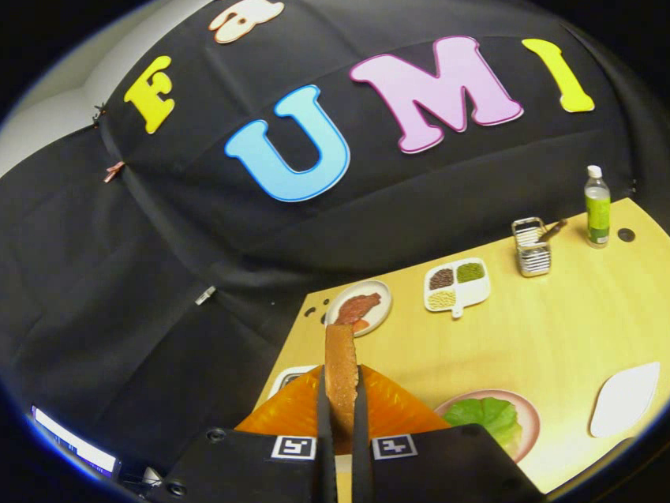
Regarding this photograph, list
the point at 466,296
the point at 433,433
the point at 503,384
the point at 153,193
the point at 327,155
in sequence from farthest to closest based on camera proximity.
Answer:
the point at 153,193, the point at 327,155, the point at 466,296, the point at 503,384, the point at 433,433

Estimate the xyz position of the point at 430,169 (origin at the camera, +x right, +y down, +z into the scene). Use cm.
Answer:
(22.9, -23.2, 57.1)

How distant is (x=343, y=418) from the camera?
0.302ft

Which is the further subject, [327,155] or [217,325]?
[217,325]

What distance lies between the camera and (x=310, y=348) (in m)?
0.64

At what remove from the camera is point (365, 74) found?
1.529 feet

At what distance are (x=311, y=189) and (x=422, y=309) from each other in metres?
0.45

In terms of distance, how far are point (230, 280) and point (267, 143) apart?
59.6 cm

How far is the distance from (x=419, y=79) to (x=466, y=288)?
0.56 meters

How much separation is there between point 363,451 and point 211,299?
101.8 cm

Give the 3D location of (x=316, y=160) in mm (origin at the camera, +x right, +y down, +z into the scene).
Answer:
(-50, -269, 630)

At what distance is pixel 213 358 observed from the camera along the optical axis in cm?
81.6

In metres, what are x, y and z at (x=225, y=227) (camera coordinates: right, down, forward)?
(-0.380, -0.097, 0.838)

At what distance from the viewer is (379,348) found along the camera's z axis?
1.718ft

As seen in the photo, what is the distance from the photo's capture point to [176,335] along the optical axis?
75.7 cm

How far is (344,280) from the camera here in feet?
2.81

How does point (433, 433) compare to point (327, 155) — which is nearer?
point (433, 433)

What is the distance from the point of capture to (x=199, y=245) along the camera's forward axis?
89.9cm

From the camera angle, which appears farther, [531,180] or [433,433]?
[531,180]

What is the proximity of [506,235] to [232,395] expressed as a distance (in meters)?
1.12

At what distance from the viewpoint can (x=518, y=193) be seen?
533 mm

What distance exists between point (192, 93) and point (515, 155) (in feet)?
3.09

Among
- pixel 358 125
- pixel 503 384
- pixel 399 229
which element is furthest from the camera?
pixel 399 229
